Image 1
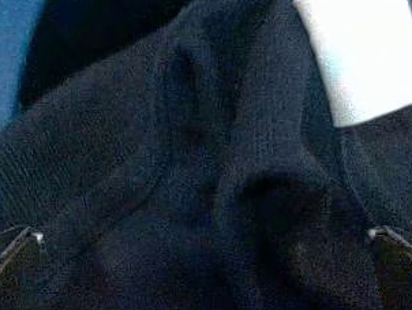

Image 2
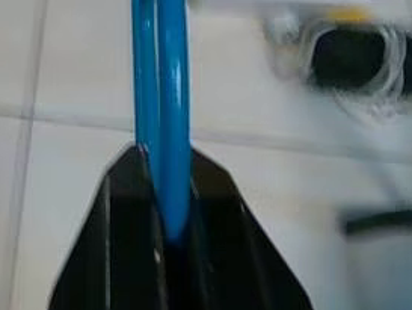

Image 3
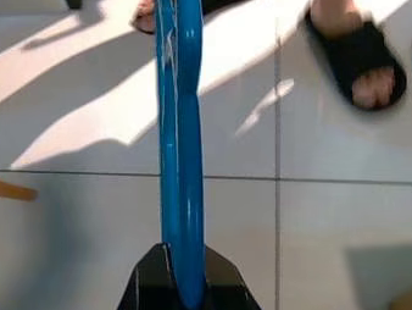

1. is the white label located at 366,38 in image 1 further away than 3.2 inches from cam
yes
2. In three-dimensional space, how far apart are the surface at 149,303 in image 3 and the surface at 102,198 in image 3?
29.0 inches
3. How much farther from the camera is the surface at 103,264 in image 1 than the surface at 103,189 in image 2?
1.7 inches
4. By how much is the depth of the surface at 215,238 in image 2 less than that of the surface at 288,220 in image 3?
26.7 inches
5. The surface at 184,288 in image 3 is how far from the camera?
3.0 inches
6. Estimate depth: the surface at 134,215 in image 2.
3.1 inches
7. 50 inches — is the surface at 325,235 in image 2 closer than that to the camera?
yes
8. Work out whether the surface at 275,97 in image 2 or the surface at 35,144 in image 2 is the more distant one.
the surface at 275,97 in image 2
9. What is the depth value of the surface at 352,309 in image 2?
34.3 inches
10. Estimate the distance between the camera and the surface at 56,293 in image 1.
4.7 inches
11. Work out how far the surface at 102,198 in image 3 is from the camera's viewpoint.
31.2 inches
